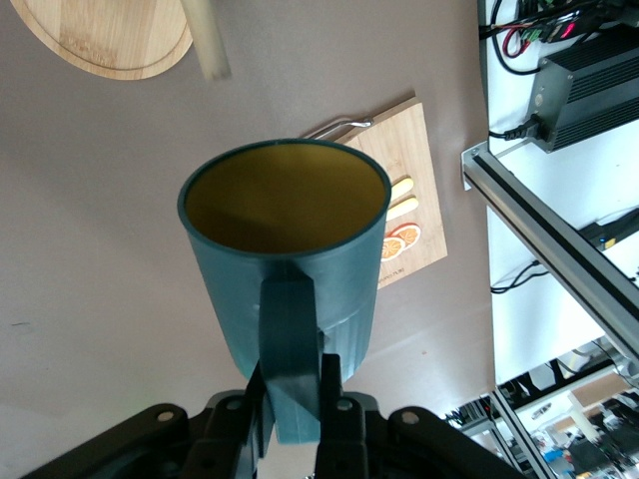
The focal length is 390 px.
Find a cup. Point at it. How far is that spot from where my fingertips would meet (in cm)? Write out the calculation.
Where the fingertips would meet: pixel (298, 390), depth ≈ 16.4 cm
Cup: pixel (283, 217), depth ≈ 19.8 cm
Ahead = object depth − fingertip depth = 19.8 − 16.4 = 3.4 cm
Right of the fingertips ≈ -1.0 cm
Down from the fingertips ≈ -7.6 cm
Straight-line distance = √(ahead² + right² + down²) = √(3.4² + (-1.0)² + (-7.6)²) = 8.4 cm
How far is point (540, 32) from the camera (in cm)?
43.3
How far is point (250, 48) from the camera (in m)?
0.370
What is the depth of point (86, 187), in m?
0.414
